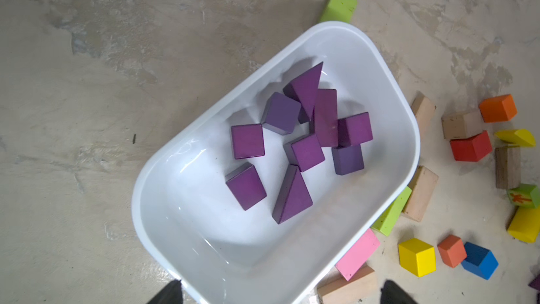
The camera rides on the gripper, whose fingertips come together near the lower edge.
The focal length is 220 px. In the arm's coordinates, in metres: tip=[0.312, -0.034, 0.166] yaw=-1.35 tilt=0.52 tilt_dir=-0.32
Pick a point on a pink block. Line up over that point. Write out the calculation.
Pink block: at (367, 243)
Spot straight below the gripper: (243, 211)
Offset right in the picture ~ 0.144 m
Offset up in the picture ~ -0.044 m
Picture right, in the arm's axes = (cos(yaw), sin(yaw)) = (cos(-1.35), sin(-1.35)) = (0.219, -0.976)
Picture up, in the arm's axes = (-sin(yaw), cos(yaw)) = (0.976, 0.219)
Move = offset right * picture right + offset up * picture up = 0.144 * (0.219, -0.976) + (-0.044) * (0.976, 0.219) = (-0.011, -0.150) m
New position = tip + move = (0.312, -0.034) + (-0.011, -0.150) = (0.301, -0.184) m
Distance to move = sqrt((-0.011)**2 + (-0.150)**2) = 0.150 m
Lined up already (within 0.02 m)? 0.150 >= 0.02, so no
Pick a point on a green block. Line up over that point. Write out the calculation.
Green block: at (343, 2)
Spot straight below the gripper: (243, 211)
Offset right in the picture ~ 0.104 m
Offset up in the picture ~ 0.209 m
Picture right, in the arm's axes = (cos(yaw), sin(yaw)) = (cos(-1.35), sin(-1.35)) = (0.219, -0.976)
Picture up, in the arm's axes = (-sin(yaw), cos(yaw)) = (0.976, 0.219)
Move = offset right * picture right + offset up * picture up = 0.104 * (0.219, -0.976) + 0.209 * (0.976, 0.219) = (0.227, -0.056) m
New position = tip + move = (0.312, -0.034) + (0.227, -0.056) = (0.539, -0.090) m
Distance to move = sqrt(0.227**2 + (-0.056)**2) = 0.234 m
Lined up already (within 0.02 m)? 0.234 >= 0.02, so no
